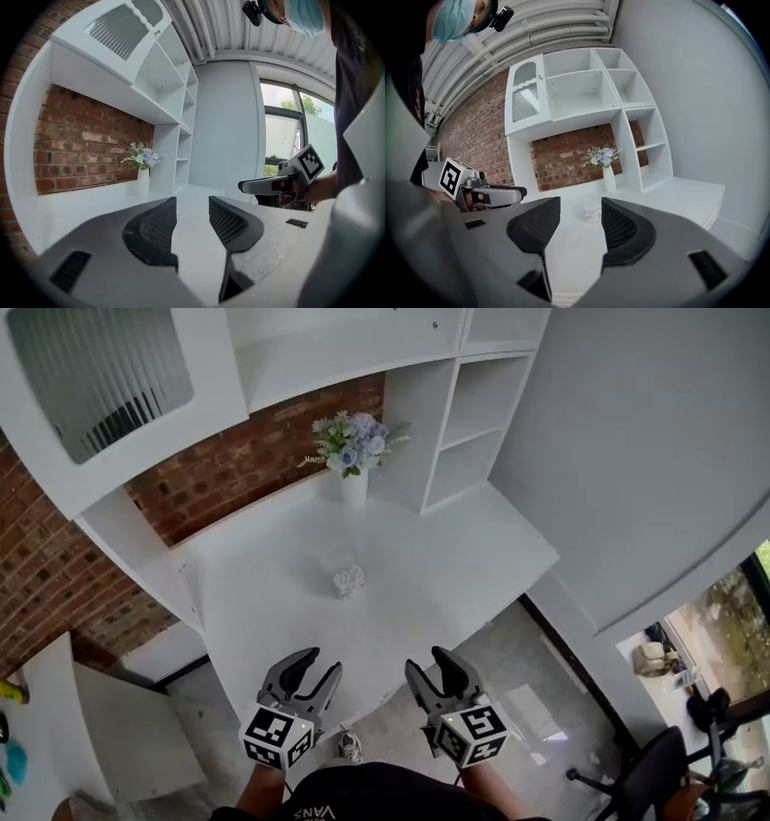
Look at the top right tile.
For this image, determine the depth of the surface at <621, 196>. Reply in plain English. Roughly 48.5 centimetres from the viewpoint.
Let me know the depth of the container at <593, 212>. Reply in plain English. Around 33.8 centimetres.
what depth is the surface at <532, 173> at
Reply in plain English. It's roughly 66.1 centimetres from the lens.
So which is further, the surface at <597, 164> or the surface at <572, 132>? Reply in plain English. The surface at <572, 132> is farther.
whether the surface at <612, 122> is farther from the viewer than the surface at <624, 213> yes
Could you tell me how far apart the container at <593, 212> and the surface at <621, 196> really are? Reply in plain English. They're about 24.7 centimetres apart.
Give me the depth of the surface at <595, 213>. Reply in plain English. Approximately 33.9 centimetres.
